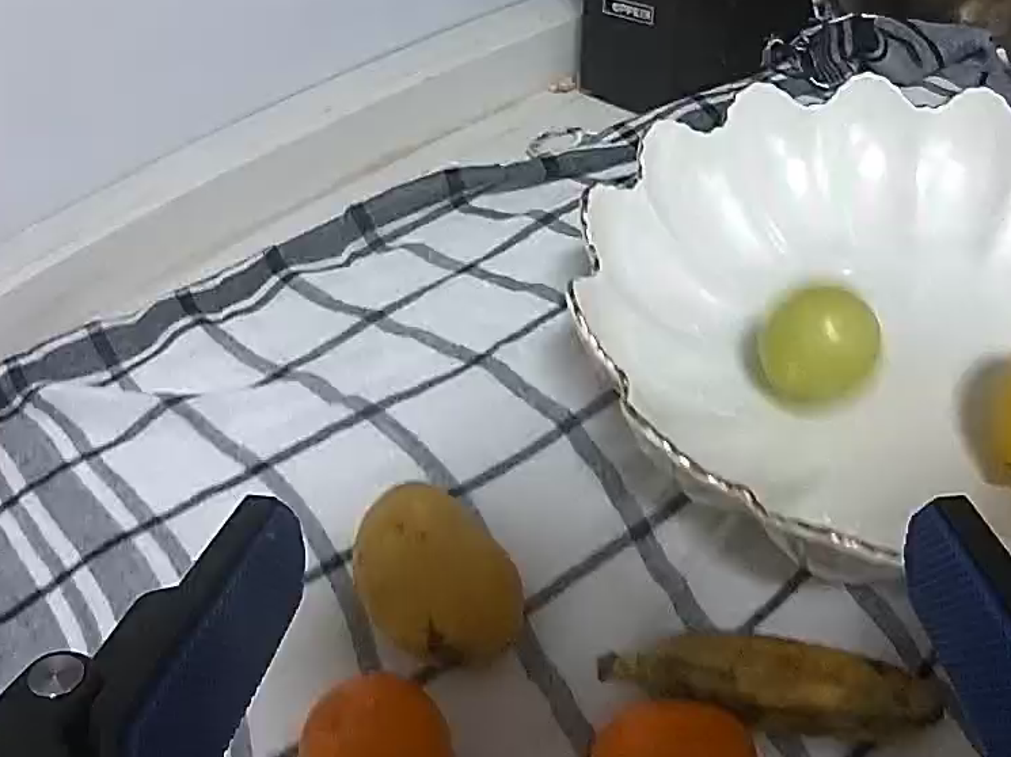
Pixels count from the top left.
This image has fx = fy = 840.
Question: Which direction, right or left, would a robot push the yellow mango to get it to the green fruit at column 818, row 343?
Answer: Right.

Question: Image-space vertical direction needed to move the yellow mango onto the green fruit at column 818, row 343: up or down?
Answer: Up.

Question: quick one: in the image, would the green fruit at column 818, row 343 go down or up to get to the banana?
Answer: Down.

Question: Which way, left or right, should the banana be dragged across the image to reach the yellow mango?
Answer: Left.

Question: Check this for me: is the green fruit at column 818, row 343 narrower than 9 cm? True or false?
Answer: True.

